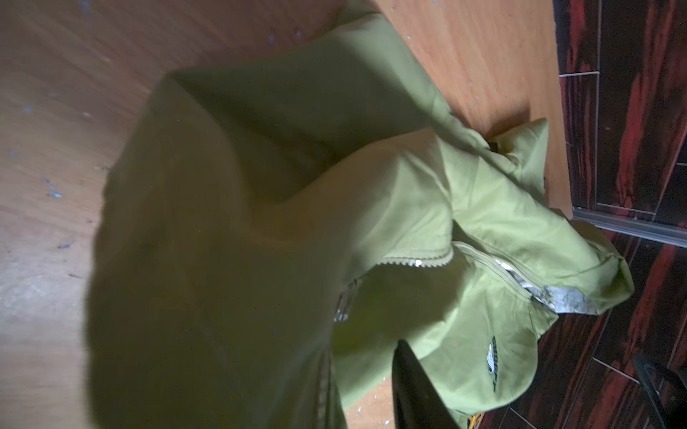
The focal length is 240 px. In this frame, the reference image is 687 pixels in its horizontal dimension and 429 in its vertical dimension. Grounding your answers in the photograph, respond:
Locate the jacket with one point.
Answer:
[409, 186]

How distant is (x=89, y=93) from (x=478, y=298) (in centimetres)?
37.6

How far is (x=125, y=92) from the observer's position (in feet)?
0.353

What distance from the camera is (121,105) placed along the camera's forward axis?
0.108 m

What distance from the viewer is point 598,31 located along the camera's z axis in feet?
1.166

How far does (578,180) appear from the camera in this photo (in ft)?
2.121

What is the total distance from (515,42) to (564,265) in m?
0.276

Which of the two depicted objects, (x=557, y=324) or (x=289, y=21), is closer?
(x=289, y=21)

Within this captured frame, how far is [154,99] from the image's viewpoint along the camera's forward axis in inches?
4.34

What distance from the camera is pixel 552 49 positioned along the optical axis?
362mm

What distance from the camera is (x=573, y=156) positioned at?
58.2 cm

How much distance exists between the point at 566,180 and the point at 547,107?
282 millimetres

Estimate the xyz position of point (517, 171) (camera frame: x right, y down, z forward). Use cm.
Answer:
(18.6, -5.2, 27.6)

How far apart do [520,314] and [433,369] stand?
20.5 cm

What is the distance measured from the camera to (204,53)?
12.1 cm

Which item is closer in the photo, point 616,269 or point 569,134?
point 616,269

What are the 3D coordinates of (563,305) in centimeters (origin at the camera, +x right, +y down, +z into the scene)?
(34.6, 13.5, 39.9)

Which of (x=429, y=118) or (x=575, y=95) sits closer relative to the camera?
(x=429, y=118)
